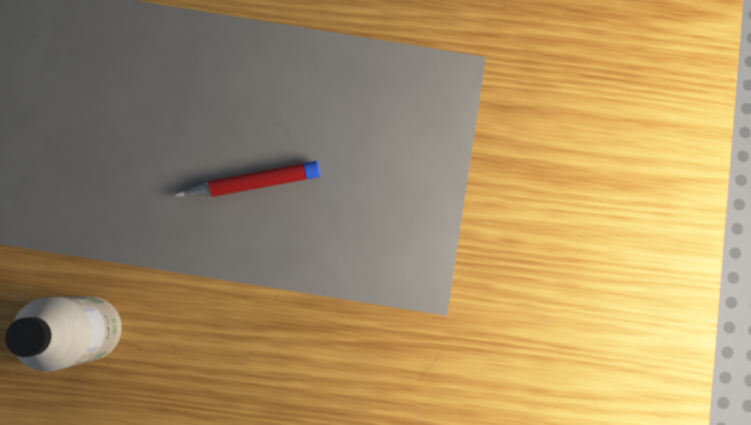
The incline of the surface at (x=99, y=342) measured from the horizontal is 90 degrees.
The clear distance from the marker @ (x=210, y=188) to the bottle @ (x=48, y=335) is 117 millimeters.
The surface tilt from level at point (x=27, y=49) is 0 degrees.
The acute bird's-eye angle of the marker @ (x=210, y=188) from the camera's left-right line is 11 degrees.
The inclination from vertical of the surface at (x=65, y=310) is 30 degrees.
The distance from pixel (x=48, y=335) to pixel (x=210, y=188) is 202 millimeters.
